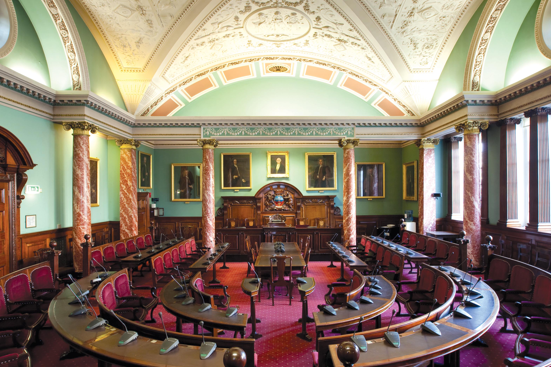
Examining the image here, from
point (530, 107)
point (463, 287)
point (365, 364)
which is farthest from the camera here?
point (530, 107)

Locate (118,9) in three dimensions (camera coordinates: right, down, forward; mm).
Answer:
(-4378, -4856, 8997)

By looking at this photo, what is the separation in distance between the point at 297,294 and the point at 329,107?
8417 millimetres

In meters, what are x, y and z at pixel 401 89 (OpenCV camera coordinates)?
(4.84, -3.55, 11.70)

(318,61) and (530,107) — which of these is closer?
(530,107)

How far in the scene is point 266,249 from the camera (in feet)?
31.9

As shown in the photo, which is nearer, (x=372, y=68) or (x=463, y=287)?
(x=463, y=287)

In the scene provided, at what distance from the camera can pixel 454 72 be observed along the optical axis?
10070mm

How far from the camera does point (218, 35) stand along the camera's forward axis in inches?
415

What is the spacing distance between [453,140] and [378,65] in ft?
14.1

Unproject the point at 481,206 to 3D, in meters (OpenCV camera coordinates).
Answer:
(6.74, 0.78, 9.73)

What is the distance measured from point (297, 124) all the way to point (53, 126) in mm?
7932

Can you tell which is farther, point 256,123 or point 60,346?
point 256,123

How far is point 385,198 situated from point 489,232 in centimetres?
606

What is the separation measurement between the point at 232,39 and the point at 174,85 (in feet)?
9.56

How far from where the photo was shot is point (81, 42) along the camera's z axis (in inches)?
361

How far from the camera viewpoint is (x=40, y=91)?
27.3ft

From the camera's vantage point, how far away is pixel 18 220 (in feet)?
25.9

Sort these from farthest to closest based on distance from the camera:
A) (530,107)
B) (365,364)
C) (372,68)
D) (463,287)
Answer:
(372,68) → (530,107) → (463,287) → (365,364)

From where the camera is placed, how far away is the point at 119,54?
34.5ft

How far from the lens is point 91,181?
1160 centimetres

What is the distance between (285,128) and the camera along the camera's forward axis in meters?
12.3

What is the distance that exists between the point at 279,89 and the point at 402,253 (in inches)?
339
